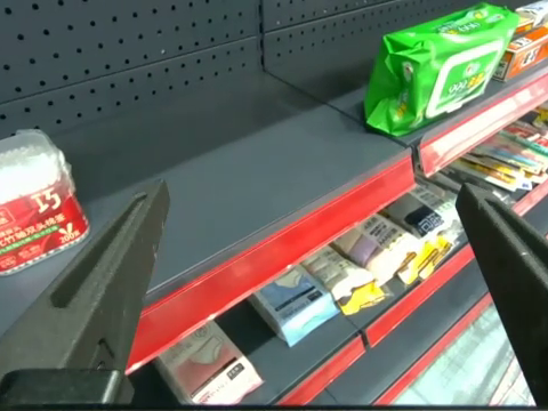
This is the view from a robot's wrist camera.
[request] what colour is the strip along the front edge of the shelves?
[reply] the strip is red.
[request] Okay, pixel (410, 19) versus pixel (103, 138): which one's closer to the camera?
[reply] pixel (103, 138)
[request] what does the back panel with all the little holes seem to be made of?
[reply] it looks like painted metal.
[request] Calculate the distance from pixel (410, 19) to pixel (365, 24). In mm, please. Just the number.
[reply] 136
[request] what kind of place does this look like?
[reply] store shelves with packaged goods
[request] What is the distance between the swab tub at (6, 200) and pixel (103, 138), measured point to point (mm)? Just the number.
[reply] 209
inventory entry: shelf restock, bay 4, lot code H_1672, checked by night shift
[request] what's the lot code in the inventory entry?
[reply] the lot code is H_1672.
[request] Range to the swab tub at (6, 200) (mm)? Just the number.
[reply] 281
